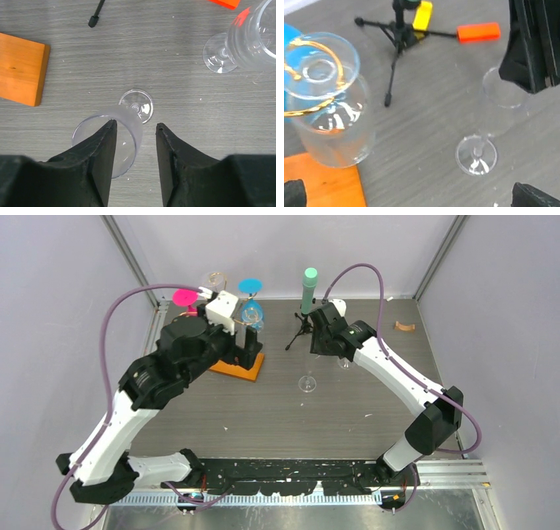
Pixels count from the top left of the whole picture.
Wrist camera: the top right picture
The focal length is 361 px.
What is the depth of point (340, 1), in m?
0.704
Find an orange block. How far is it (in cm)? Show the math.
Position in the image: (477, 32)
Endpoints: (457, 34), (500, 31)
Size in pixels = √((500 - 457)² + (34 - 31)²) = 43 px
Actual size ≈ 7.9 cm
Distance = focal length · actual size / size in pixels = 361 · 7.9 / 43 = 66.3 cm
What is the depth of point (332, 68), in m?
0.249
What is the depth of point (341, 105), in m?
0.266
